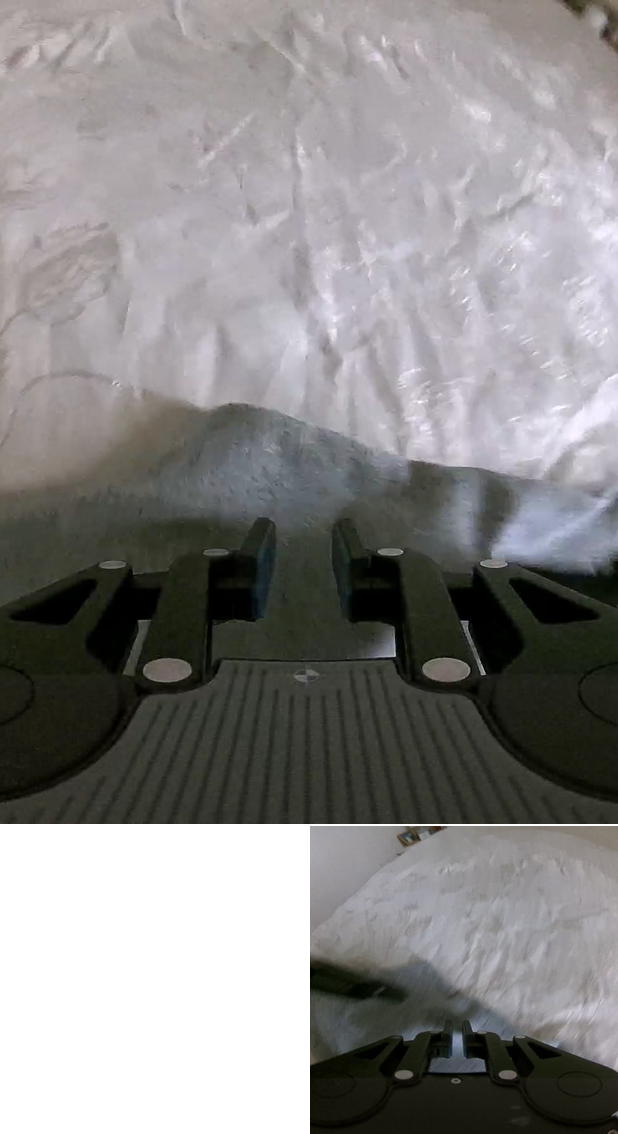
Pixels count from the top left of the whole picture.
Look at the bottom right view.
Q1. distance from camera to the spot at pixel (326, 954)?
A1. roughly 353 mm

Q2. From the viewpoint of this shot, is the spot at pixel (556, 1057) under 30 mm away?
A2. nope

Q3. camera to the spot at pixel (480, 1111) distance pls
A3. roughly 40 mm

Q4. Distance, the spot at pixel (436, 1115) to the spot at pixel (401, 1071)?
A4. roughly 25 mm

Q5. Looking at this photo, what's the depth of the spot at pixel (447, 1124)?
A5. roughly 35 mm

